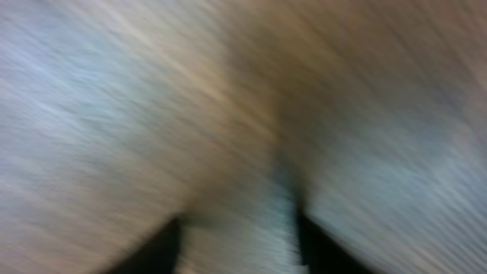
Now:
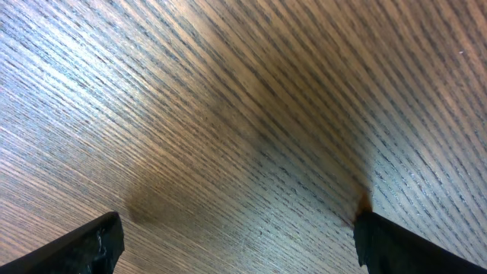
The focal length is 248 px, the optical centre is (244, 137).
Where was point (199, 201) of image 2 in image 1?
[113, 167]
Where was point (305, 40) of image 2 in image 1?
out of view
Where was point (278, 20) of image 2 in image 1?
out of view
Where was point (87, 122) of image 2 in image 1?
out of view
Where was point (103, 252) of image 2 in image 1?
on the gripper
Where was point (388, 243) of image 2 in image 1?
on the gripper
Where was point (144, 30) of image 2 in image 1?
out of view
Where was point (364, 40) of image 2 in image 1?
out of view
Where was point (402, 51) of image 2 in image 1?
out of view
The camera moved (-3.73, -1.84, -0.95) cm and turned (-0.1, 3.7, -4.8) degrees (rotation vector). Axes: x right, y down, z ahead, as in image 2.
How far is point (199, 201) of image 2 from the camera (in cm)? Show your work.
Match in image 1: (113, 167)
Lens distortion: small
Corrected for the turn = (113, 167) rotated by (0.1, -3.7, 4.8) degrees = (90, 156)
Parallax in x = 90 − 199 = -109 px
Pixels from centre = 90 − 244 = -154 px
Depth = (focal length × move right − pixels from centre × move ahead) / parallax = (248 × (-3.73) − (-154) × (-0.95)) / (-109) = (-925.04 − 146.3) / (-109) = -1071.34 / (-109) = 9.8 cm
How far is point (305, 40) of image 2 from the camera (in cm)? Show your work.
Match in image 1: out of view, so can't triangulate
Depth by eye ≈ 6.8 cm
